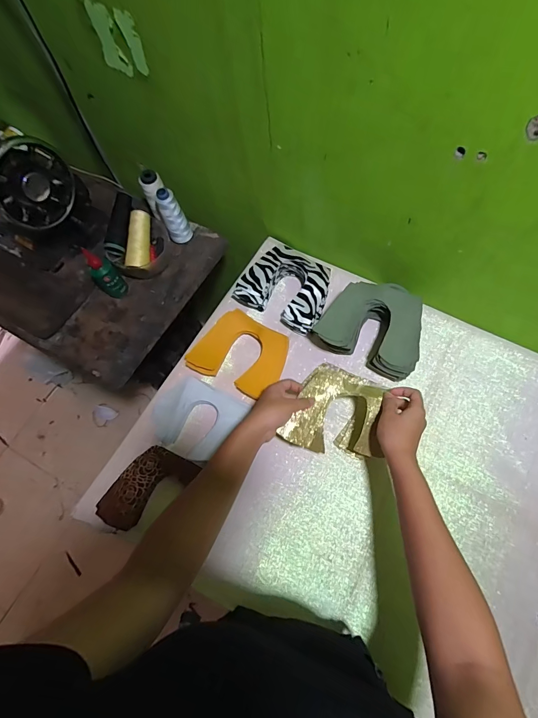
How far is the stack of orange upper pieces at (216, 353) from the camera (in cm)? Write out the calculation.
Opposite edges: (201, 336), (279, 380)
Real size ≈ 15.4 cm
Size in pixels = √((279 − 201)² + (380 − 336)²) = 90 px
Focal length ≈ 350 px
Depth = focal length × real size / size in pixels = 350 × 15.4 / 90 = 59.9 cm
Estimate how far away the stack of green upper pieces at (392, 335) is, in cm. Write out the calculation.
Opposite edges: (323, 313), (418, 359)
Real size ≈ 18.5 cm
Size in pixels = √((418 − 323)² + (359 − 313)²) = 106 px
Depth = focal length × real size / size in pixels = 350 × 18.5 / 106 = 61.1 cm
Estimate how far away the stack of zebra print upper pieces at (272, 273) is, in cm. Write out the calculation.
Opposite edges: (242, 272), (322, 313)
Real size ≈ 17.0 cm
Size in pixels = √((322 − 242)² + (313 − 272)²) = 90 px
Depth = focal length × real size / size in pixels = 350 × 17.0 / 90 = 66.1 cm
